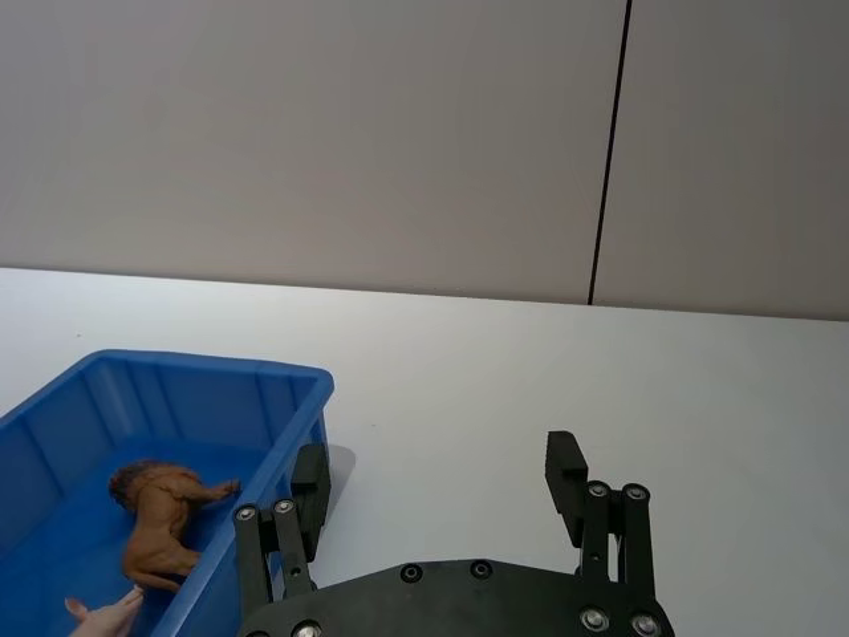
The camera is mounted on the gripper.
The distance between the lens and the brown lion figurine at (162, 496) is 29.0 cm.
